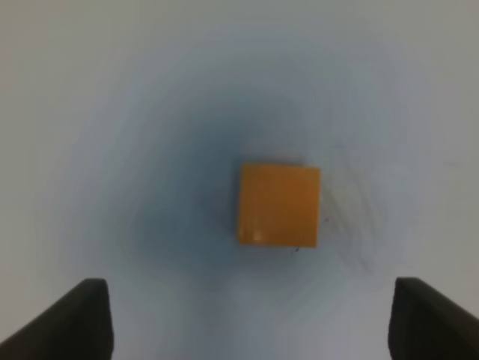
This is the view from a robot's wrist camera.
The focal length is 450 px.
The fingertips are 14.6 cm off the tabletop.
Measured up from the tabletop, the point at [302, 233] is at 4.5 cm.
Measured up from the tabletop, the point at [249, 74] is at 0.0 cm.
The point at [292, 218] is 4.5 cm above the tabletop.
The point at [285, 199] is 4.5 cm above the tabletop.
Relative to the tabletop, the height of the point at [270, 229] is 4.5 cm.
